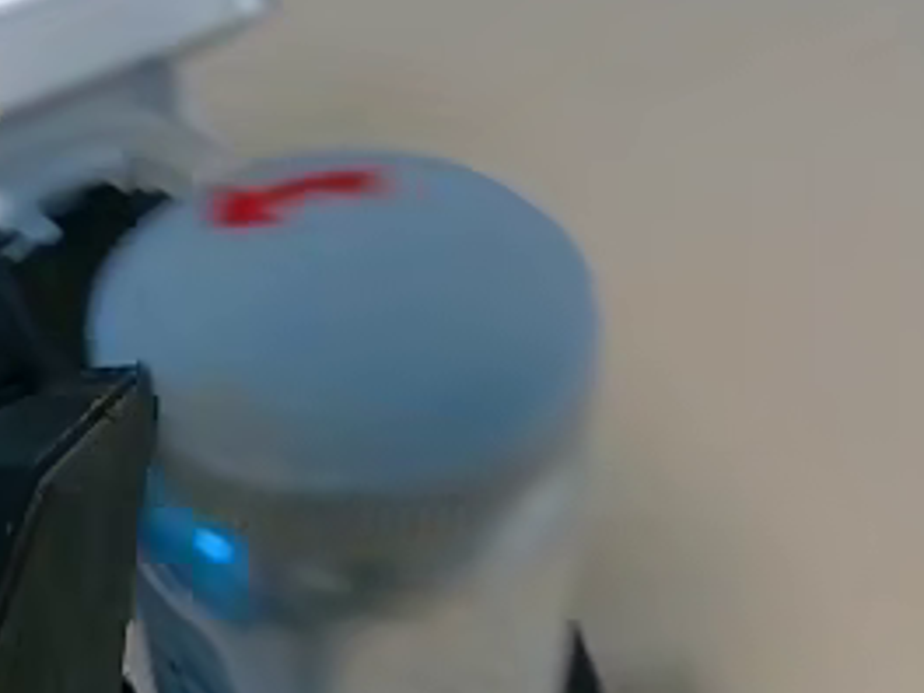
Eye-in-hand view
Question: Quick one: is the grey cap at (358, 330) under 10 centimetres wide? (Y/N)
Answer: Y.

